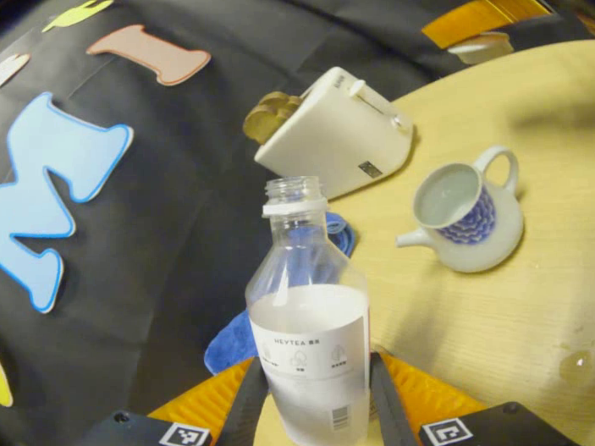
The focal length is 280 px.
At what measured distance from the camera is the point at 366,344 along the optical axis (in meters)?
0.121

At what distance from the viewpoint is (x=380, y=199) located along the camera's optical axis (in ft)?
1.239

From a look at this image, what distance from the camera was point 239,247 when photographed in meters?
0.443

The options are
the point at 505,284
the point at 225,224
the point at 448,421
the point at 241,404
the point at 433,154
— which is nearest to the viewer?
the point at 448,421

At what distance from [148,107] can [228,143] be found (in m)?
0.174

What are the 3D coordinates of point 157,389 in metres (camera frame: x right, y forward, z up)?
(-0.261, 0.352, -0.332)

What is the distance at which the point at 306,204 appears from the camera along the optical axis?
0.406ft

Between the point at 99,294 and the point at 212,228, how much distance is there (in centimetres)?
23.2

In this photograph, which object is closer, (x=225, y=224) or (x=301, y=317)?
(x=301, y=317)

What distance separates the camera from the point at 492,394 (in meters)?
0.114

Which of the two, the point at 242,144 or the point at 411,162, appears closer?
the point at 411,162

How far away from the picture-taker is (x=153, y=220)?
38.4cm

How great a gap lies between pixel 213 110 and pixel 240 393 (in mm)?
480

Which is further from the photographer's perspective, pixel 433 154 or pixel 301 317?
pixel 433 154

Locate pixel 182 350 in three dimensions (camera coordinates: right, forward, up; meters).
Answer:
(-0.201, 0.383, -0.241)

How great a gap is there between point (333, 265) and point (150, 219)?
360 mm

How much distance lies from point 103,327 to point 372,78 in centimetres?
85.5

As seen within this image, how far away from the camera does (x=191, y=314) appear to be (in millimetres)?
399

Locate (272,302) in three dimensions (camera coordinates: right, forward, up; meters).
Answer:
(-0.011, 0.117, -0.041)

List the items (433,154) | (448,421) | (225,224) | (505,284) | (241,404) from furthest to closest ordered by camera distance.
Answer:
(225,224), (433,154), (505,284), (241,404), (448,421)

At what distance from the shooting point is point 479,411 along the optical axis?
0.188ft

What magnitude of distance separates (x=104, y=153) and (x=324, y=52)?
0.552 m

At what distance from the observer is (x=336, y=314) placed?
0.112m
